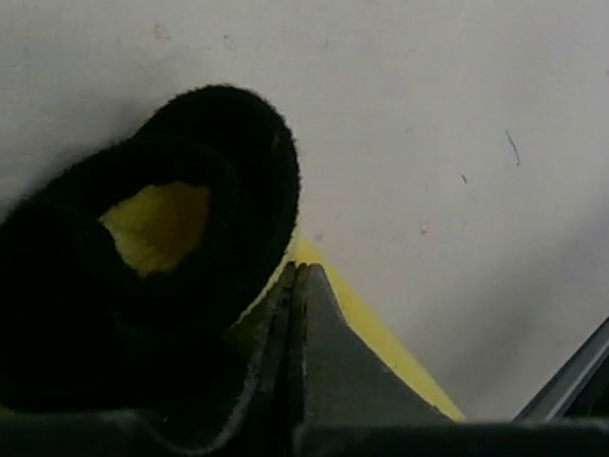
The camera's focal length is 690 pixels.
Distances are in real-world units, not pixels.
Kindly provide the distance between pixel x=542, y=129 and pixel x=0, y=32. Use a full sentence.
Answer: Taking depth into account, pixel x=542, y=129 and pixel x=0, y=32 are 24.9 centimetres apart.
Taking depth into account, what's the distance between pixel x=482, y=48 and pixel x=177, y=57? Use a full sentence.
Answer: As the crow flies, pixel x=482, y=48 to pixel x=177, y=57 is 14.1 centimetres.
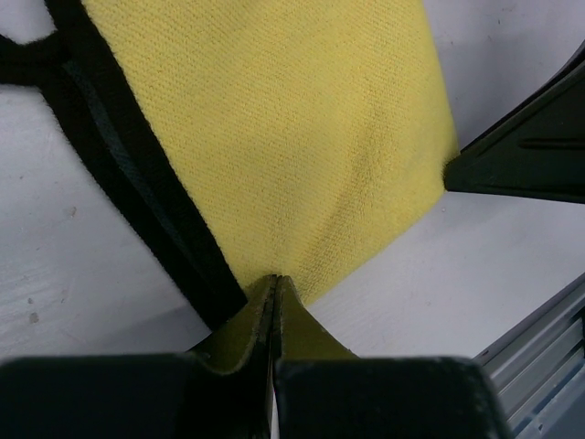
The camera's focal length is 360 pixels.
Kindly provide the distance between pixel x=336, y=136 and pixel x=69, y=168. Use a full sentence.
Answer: Taking depth into account, pixel x=336, y=136 and pixel x=69, y=168 are 10.1 centimetres apart.
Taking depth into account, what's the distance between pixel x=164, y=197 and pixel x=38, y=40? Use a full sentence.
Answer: As the crow flies, pixel x=164, y=197 to pixel x=38, y=40 is 5.9 centimetres.
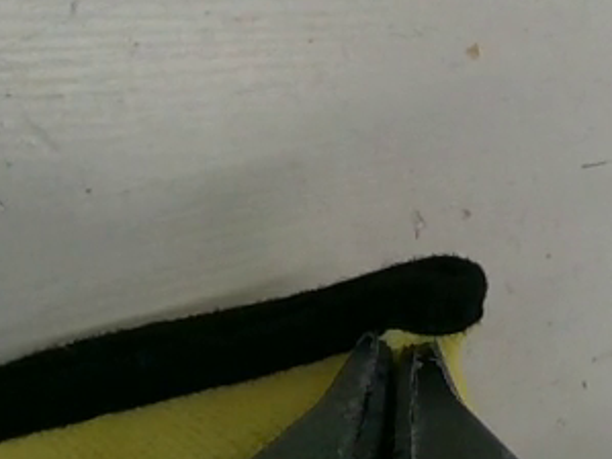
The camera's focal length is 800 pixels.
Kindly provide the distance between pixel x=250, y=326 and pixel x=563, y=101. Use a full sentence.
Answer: Taking depth into account, pixel x=250, y=326 and pixel x=563, y=101 are 11.1 centimetres apart.
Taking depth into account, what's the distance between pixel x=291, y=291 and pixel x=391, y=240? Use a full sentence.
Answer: As the crow flies, pixel x=291, y=291 to pixel x=391, y=240 is 2.9 centimetres.
